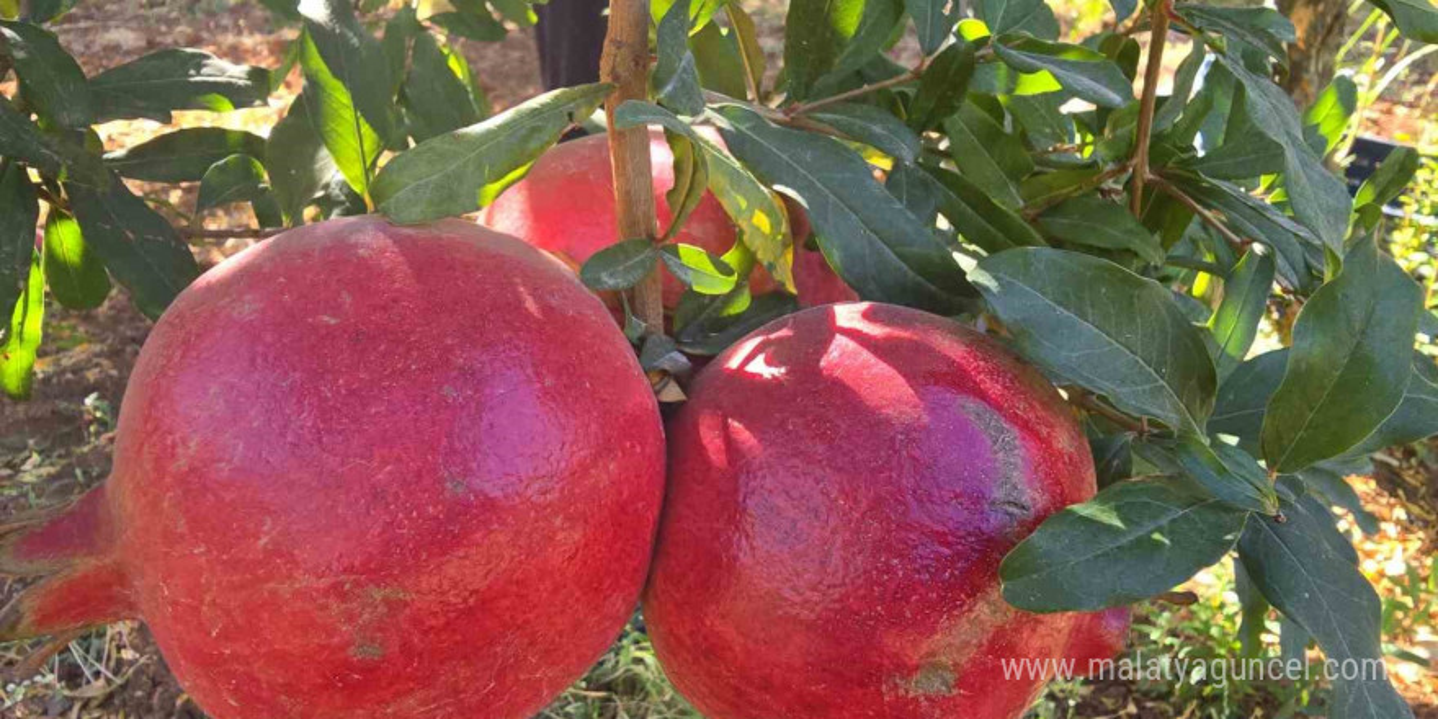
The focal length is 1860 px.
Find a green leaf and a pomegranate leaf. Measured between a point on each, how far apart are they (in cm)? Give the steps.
Green leaf: at (850, 214), depth ≈ 35.0 cm
Pomegranate leaf: at (1120, 546), depth ≈ 32.0 cm
Offset in the image plane ≈ 7.4 cm
Depth offset = 35.0 − 32.0 = 3.0 cm
Distance = √(offset in the image plane² + depth offset²) = √(7.4² + 3.0²) = 8.0 cm
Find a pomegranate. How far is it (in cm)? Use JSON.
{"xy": [592, 221], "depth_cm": 39.2}
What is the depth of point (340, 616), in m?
0.303
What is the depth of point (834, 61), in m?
0.381
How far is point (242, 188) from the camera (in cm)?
43.0
